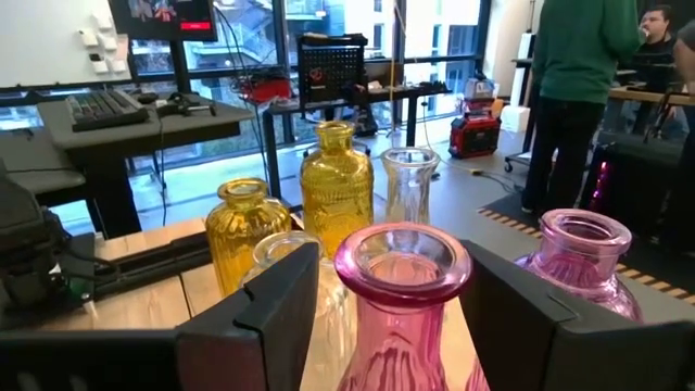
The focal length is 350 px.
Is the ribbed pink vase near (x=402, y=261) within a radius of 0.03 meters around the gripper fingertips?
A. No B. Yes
B
